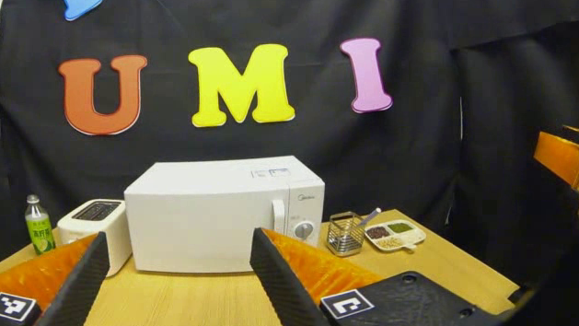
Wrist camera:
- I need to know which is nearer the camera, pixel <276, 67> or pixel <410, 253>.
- Pixel <410, 253>
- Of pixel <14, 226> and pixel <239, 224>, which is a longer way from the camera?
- Pixel <14, 226>
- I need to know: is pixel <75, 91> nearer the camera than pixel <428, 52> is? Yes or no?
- Yes
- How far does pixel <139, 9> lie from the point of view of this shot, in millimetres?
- 746 mm
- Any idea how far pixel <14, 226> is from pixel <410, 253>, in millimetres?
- 1221 mm
